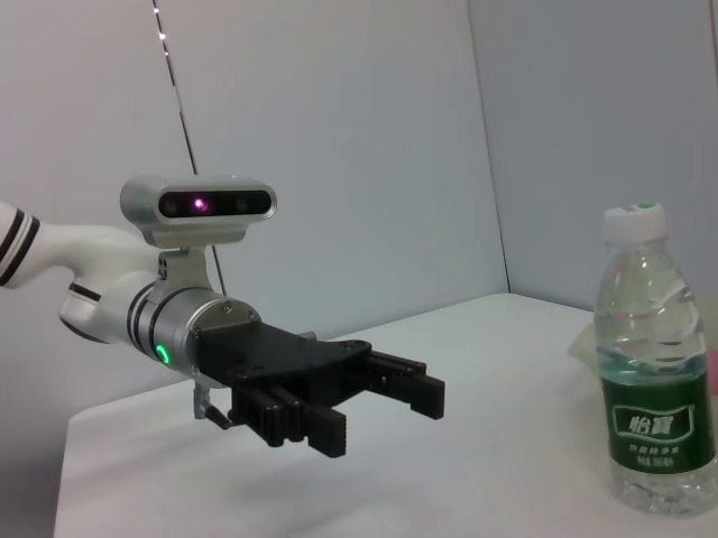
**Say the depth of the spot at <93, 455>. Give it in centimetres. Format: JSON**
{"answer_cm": 65.6}

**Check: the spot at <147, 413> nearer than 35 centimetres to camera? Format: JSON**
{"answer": false}

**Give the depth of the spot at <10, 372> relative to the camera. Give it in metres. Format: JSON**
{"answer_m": 0.776}

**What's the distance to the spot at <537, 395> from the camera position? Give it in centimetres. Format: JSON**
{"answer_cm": 61.4}

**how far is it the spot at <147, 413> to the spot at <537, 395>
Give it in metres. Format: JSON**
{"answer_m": 0.421}

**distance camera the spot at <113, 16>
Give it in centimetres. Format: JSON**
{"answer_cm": 76.7}

